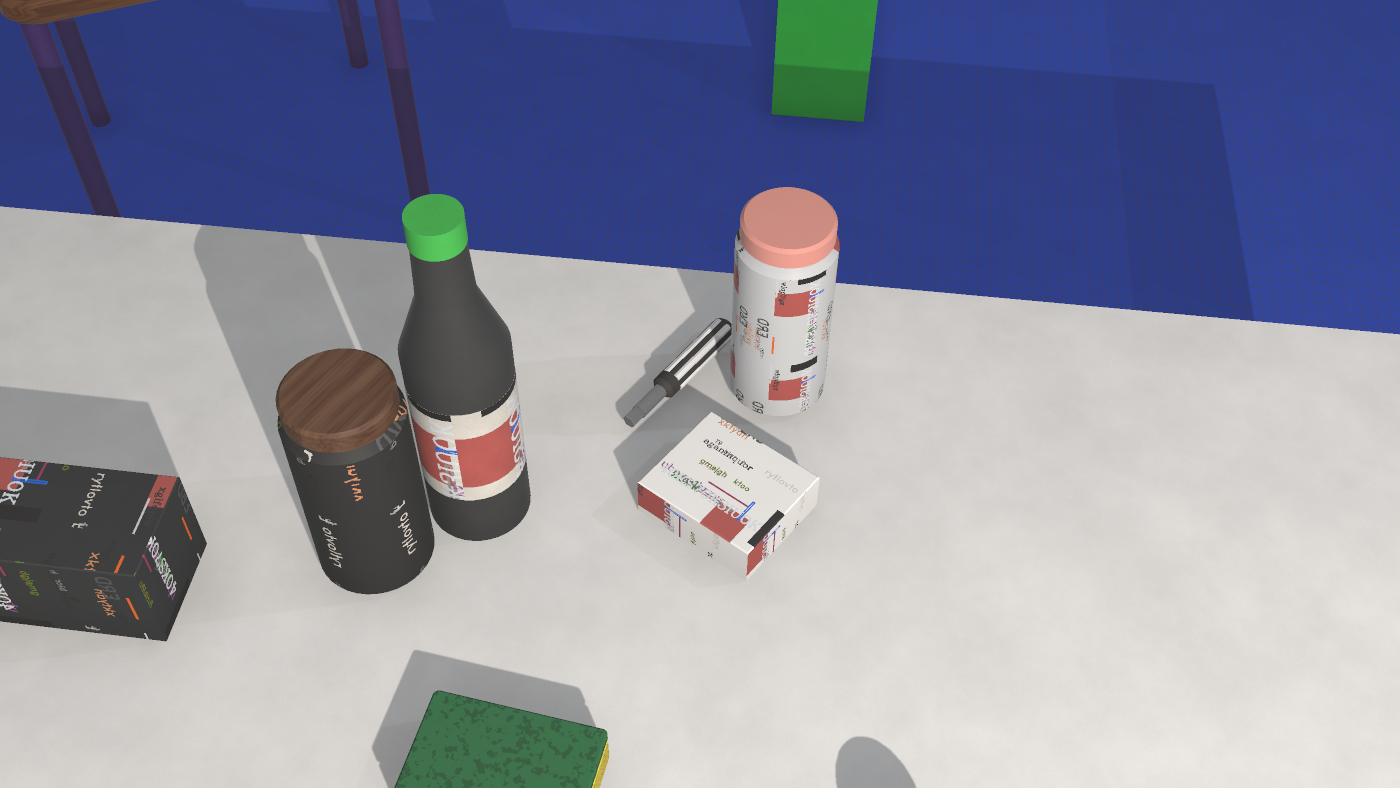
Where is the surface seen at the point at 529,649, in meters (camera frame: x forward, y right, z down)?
(0.839, -0.095, 0.142)

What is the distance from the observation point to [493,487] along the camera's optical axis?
852 millimetres

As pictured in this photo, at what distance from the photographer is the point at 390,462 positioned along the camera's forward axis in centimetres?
78.2

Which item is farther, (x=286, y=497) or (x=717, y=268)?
(x=717, y=268)

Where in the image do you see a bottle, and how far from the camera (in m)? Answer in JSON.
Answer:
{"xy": [460, 381], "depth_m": 0.780}

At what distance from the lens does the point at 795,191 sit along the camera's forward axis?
870mm

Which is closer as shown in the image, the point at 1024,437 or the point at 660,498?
the point at 660,498

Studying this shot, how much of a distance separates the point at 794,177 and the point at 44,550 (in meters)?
1.461

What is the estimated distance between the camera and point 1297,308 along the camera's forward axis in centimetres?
196.8

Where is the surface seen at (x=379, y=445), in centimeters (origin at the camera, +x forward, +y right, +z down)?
(77.0, -16.3, 2.6)

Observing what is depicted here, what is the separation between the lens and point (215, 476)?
91.5 cm

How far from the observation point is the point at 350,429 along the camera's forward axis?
75.3cm

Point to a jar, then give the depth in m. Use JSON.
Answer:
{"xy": [783, 300], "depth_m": 0.864}

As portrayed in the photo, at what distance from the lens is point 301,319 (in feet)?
3.280

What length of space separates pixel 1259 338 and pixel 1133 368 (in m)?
0.093

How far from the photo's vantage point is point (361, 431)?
75.5 centimetres

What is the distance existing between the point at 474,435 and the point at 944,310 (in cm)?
35.6

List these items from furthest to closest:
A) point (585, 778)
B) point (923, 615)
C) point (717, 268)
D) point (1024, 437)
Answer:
point (717, 268), point (1024, 437), point (923, 615), point (585, 778)

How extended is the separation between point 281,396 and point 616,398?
9.81 inches
